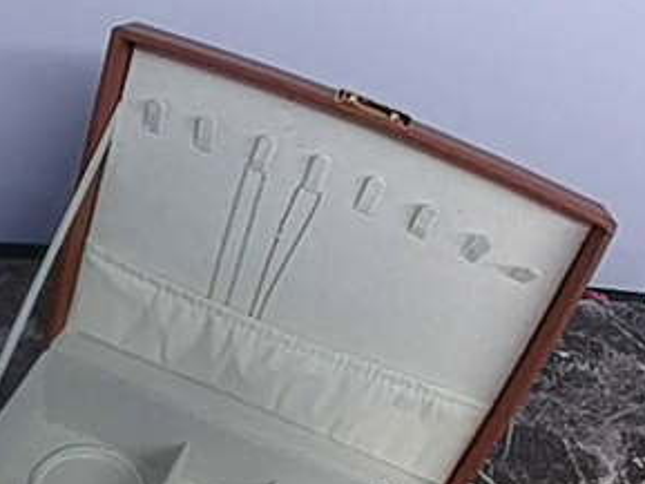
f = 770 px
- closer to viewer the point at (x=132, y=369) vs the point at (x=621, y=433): The point at (x=132, y=369).
